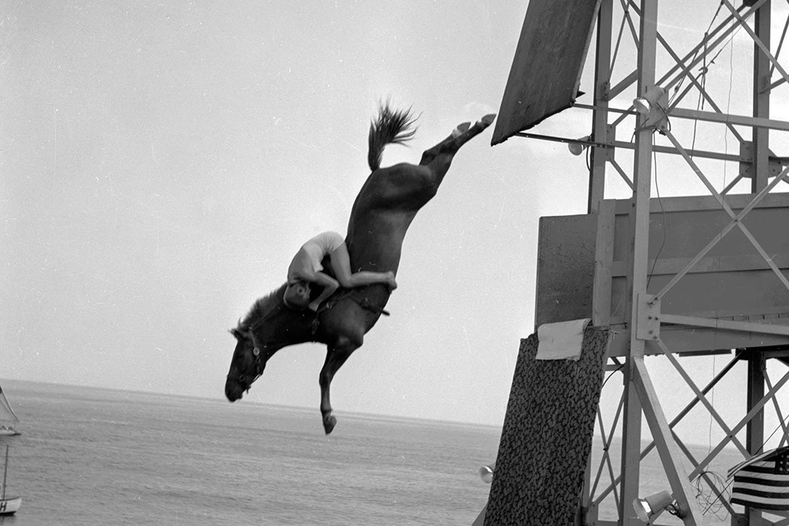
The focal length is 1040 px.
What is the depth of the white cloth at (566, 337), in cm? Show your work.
Edges: (536, 335), (584, 335)
True size ≈ 32.8 cm
Apparent size = 584 − 536 = 48 px
Depth = focal length × true size / apparent size = 1040 × 32.8 / 48 = 710.7 cm
